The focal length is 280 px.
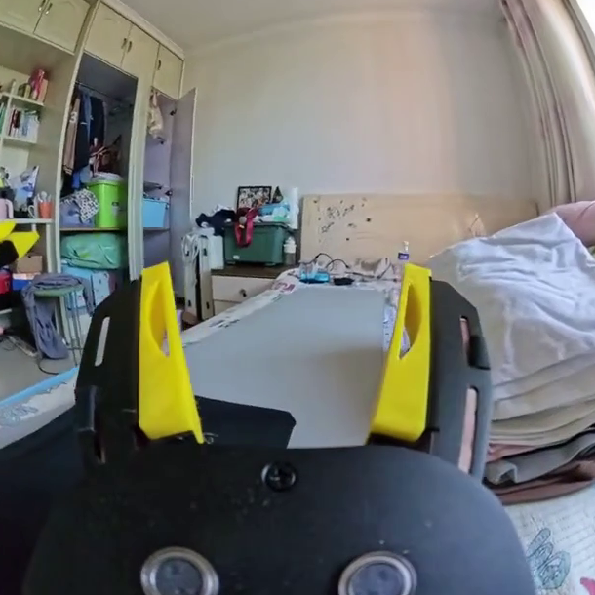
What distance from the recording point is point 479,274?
693 millimetres

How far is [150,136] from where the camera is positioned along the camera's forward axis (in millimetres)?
3559

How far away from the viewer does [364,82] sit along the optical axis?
3.001m

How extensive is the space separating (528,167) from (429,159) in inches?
57.12

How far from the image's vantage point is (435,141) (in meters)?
2.956

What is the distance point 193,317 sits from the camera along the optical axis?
131.97 inches

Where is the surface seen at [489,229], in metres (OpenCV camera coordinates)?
(2.388, -0.777, 2.887)

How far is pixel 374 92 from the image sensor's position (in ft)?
9.855

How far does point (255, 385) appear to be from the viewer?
0.827 metres

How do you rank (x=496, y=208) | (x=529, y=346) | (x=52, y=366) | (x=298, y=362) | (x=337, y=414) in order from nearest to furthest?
(x=529, y=346)
(x=337, y=414)
(x=298, y=362)
(x=52, y=366)
(x=496, y=208)

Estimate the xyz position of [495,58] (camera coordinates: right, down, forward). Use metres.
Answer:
(2.915, -3.294, 2.365)

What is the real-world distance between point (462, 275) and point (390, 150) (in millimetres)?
3092

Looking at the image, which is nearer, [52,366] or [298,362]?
[298,362]

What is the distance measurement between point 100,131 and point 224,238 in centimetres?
250.6

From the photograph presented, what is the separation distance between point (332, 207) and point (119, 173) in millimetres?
3077

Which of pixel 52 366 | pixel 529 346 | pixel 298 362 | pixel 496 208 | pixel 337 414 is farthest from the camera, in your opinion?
pixel 496 208

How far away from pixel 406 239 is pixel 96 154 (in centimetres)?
440.0

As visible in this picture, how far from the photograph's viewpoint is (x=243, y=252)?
3.365m

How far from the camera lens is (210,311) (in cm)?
333.5

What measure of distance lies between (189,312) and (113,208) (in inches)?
70.29

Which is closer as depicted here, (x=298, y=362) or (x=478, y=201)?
(x=298, y=362)

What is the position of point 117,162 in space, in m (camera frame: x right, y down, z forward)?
(-2.655, -1.924, 3.221)
